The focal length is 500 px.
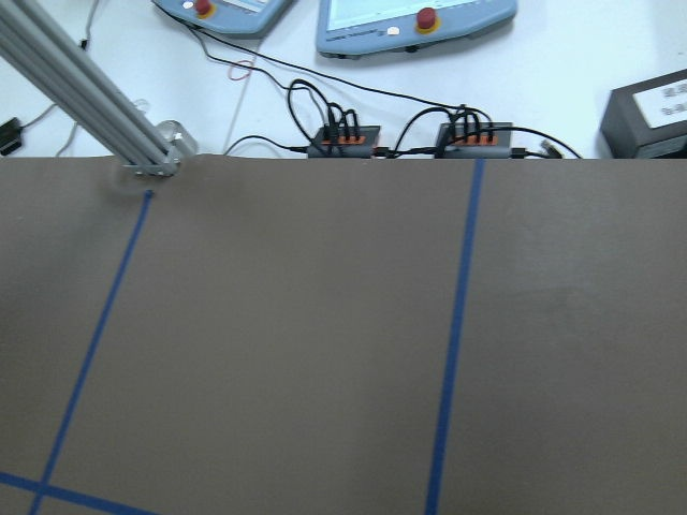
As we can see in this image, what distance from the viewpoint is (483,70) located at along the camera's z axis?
699 millimetres

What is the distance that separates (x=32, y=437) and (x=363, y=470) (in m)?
0.354

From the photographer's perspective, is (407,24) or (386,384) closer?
(386,384)

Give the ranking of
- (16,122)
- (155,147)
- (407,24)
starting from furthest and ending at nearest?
1. (16,122)
2. (407,24)
3. (155,147)

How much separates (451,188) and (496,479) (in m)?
0.280

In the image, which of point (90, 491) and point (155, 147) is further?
point (155, 147)

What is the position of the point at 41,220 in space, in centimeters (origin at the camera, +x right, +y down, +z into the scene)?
(-38.7, -4.5, 63.3)

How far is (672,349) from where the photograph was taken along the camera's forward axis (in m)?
0.418

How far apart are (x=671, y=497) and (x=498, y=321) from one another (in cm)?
18.5

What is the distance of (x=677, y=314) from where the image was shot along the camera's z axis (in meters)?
0.427

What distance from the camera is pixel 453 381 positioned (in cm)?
44.8

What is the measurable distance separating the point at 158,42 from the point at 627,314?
0.870 meters

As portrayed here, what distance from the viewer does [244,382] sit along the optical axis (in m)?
0.491

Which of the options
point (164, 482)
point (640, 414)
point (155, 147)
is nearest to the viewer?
point (640, 414)

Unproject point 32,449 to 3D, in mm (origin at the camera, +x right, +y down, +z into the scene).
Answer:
(-324, 202, 514)

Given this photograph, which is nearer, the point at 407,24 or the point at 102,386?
the point at 102,386

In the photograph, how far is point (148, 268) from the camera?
568 millimetres

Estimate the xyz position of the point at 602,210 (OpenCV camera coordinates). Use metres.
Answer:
(0.249, -0.043, 0.476)

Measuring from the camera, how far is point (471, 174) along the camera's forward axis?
20.61 inches

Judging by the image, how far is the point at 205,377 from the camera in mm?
503

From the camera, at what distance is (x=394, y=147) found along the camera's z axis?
0.691 meters

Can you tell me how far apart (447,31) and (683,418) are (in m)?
0.569

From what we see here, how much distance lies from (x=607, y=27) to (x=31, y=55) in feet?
2.298
